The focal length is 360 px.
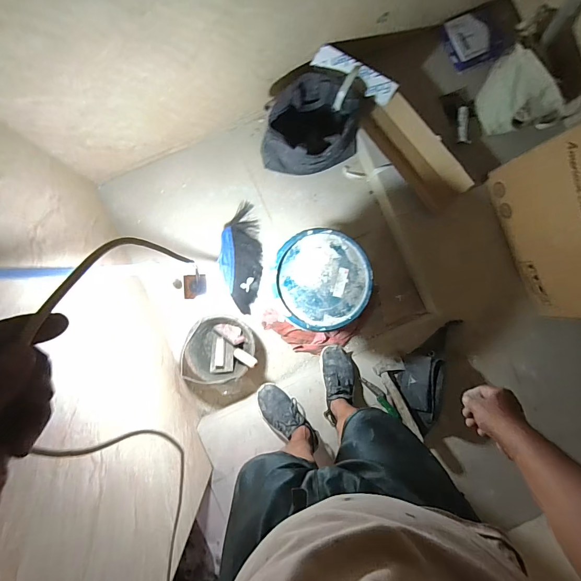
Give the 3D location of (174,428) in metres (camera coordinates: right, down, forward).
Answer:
(-0.357, 0.423, 1.104)

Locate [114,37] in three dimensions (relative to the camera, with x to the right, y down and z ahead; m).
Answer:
(-0.412, -0.590, 0.839)

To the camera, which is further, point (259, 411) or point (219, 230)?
point (219, 230)

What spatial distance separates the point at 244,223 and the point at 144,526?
3.309ft

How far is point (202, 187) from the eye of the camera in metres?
1.415

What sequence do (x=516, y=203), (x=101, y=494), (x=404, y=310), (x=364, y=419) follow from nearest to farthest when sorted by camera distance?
(x=101, y=494)
(x=364, y=419)
(x=516, y=203)
(x=404, y=310)

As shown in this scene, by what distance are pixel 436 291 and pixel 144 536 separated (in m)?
1.181

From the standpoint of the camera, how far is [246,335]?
4.235ft

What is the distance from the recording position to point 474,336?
1.332 meters

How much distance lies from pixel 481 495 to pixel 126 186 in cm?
172.8

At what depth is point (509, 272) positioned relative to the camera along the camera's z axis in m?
1.294

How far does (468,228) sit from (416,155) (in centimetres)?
32.5

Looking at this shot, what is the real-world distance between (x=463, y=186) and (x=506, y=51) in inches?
19.66

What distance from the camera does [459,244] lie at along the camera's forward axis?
1.316 meters

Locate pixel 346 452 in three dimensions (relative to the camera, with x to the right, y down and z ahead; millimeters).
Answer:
(114, 330, 732)

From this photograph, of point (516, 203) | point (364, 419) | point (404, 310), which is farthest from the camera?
point (404, 310)

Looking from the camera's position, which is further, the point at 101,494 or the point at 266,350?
the point at 266,350

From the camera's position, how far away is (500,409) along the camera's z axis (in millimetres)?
528

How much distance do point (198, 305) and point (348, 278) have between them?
64.8cm

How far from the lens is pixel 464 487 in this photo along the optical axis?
4.311ft

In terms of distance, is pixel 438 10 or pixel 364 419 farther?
pixel 438 10

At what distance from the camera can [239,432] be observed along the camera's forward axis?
1.267 meters

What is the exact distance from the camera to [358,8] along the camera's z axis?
3.548ft
